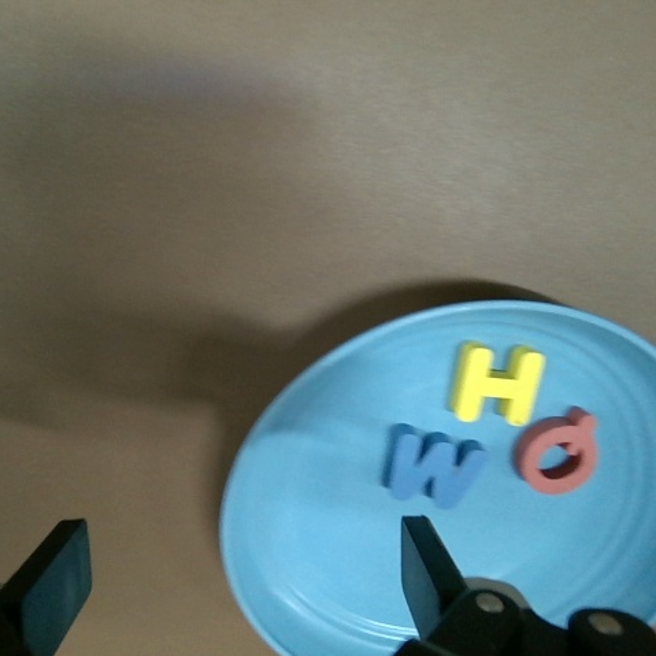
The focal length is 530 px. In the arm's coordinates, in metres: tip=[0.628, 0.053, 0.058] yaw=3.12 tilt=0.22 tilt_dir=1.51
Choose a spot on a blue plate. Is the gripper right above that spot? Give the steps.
Blue plate: at (310, 521)
Where the gripper would land: (251, 457)
Offset right in the picture: about 0.023 m
Offset up in the picture: about -0.044 m
Picture right, in the arm's axes = (cos(yaw), sin(yaw)) = (cos(3.12), sin(3.12)) = (-1.000, 0.022)
Picture up, in the arm's axes = (-sin(yaw), cos(yaw)) = (-0.022, -1.000)
Move = offset right * picture right + offset up * picture up = 0.023 * (-1.000, 0.022) + (-0.044) * (-0.022, -1.000) = (-0.022, 0.045) m
Goal = tip + move = (0.628, 0.053) + (-0.022, 0.045) = (0.606, 0.098) m
Length of the move = sqrt((-0.022)^2 + 0.045^2) = 0.050 m
Lined up (within 0.02 m)? 0.050 >= 0.02, so no
